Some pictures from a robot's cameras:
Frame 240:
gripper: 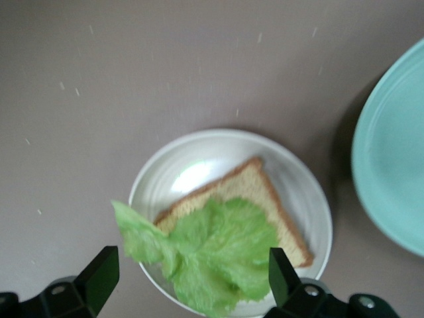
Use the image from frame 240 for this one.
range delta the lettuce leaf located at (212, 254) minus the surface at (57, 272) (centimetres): -9.1
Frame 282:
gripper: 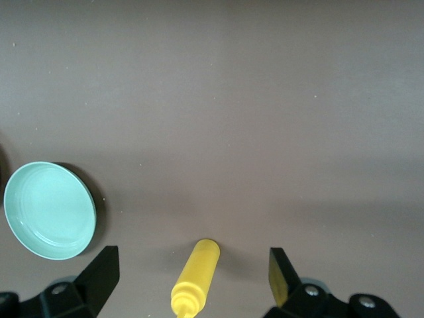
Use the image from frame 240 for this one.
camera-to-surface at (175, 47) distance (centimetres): 24.9
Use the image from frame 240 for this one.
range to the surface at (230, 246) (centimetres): 24.5
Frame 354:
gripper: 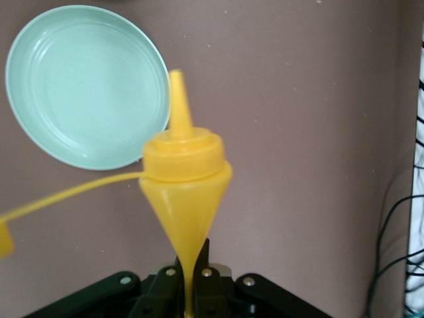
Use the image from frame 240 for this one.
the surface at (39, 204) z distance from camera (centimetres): 32.2
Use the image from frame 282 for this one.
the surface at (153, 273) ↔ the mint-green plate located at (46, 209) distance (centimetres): 25.5
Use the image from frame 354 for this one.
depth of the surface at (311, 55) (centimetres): 35.9
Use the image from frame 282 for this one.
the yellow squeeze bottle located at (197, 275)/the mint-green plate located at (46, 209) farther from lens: mint-green plate
